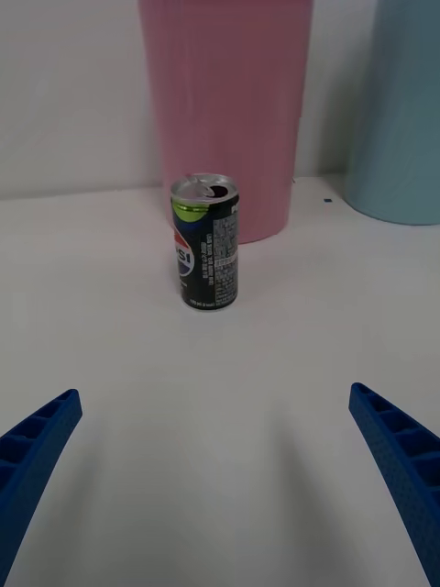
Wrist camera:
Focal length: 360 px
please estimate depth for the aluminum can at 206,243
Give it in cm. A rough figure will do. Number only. 27
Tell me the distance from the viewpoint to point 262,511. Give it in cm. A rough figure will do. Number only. 18
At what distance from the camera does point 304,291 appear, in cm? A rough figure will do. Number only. 33
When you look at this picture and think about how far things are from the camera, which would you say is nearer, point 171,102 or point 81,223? point 171,102
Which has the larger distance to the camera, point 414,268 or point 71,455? point 414,268
